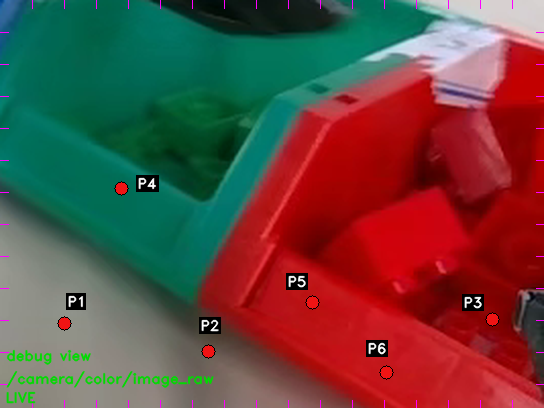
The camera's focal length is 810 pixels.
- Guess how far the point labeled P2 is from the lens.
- The point labeled P2 sits about 256 millimeters away.
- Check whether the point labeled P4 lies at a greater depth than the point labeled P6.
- yes
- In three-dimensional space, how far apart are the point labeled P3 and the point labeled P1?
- approx 134 millimeters
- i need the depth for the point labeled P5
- The point labeled P5 sits about 232 millimeters away.
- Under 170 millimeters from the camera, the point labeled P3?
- no
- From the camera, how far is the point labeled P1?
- That's 256 millimeters.
